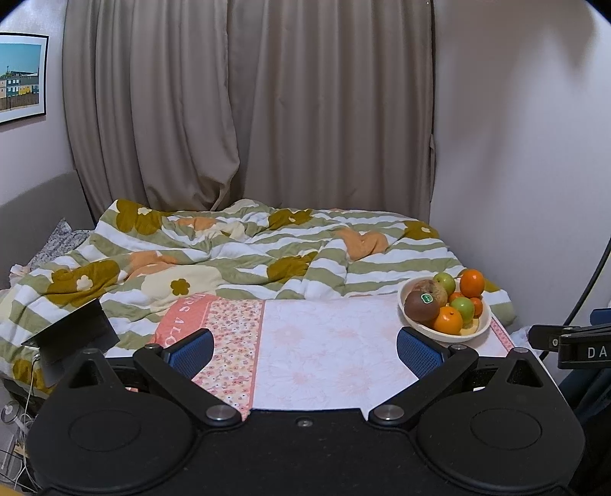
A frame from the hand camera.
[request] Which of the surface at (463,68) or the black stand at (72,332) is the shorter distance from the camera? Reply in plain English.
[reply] Measured from the camera, the closer of the surface at (463,68) and the black stand at (72,332) is the black stand at (72,332).
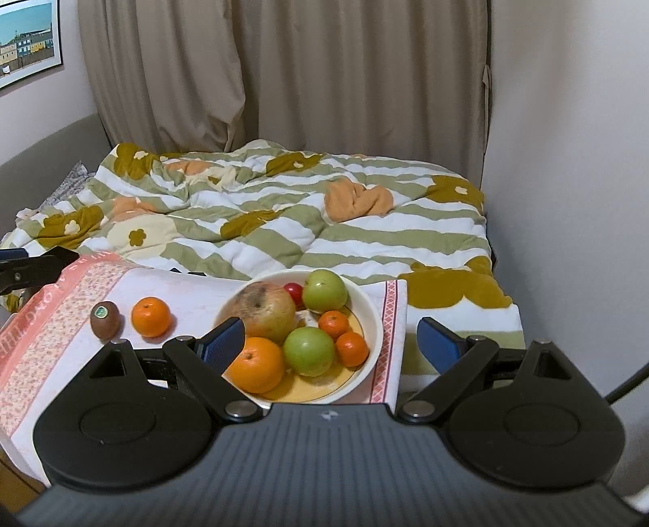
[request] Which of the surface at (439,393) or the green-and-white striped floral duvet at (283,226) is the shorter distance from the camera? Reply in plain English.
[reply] Measured from the camera, the closer of the surface at (439,393) and the green-and-white striped floral duvet at (283,226) is the surface at (439,393).
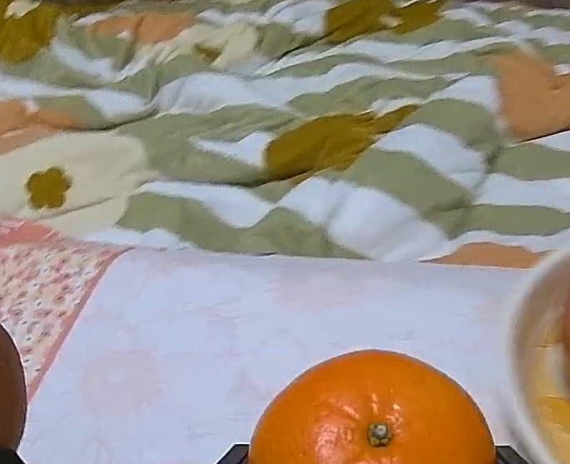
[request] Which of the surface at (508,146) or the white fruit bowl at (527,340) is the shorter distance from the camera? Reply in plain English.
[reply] Measured from the camera, the closer of the surface at (508,146) and the white fruit bowl at (527,340) is the white fruit bowl at (527,340).
